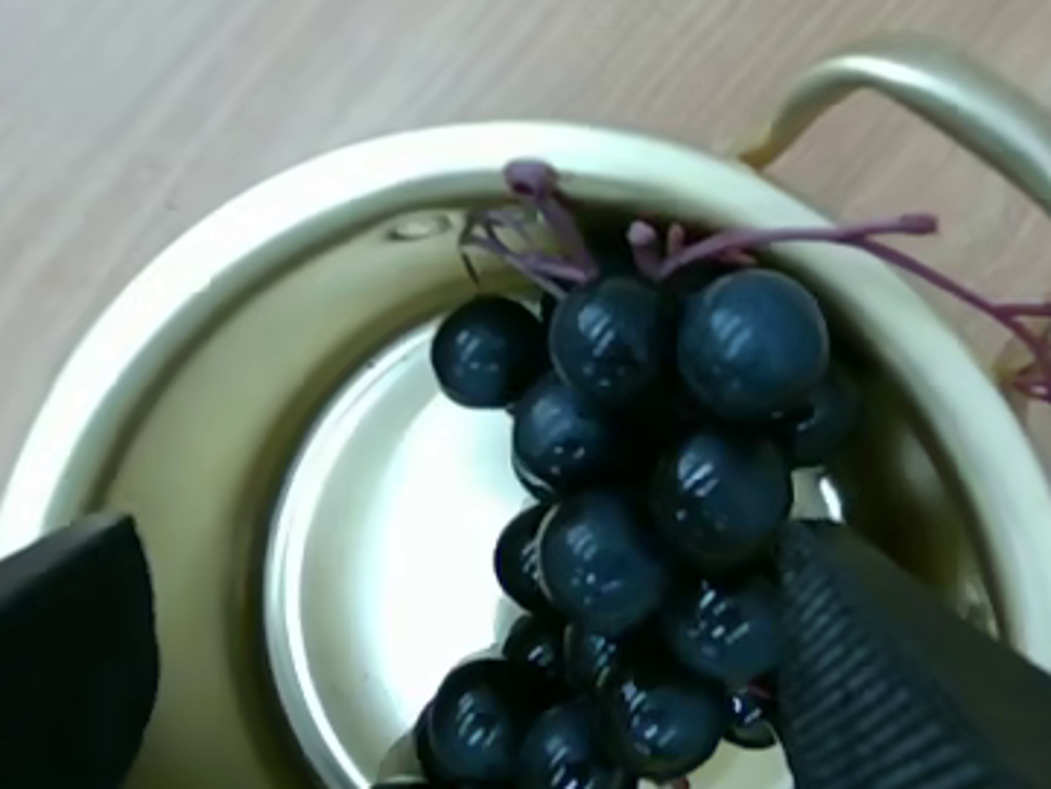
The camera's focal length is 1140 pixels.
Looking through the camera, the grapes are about 15.8 cm away.
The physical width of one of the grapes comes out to 1.7 cm.
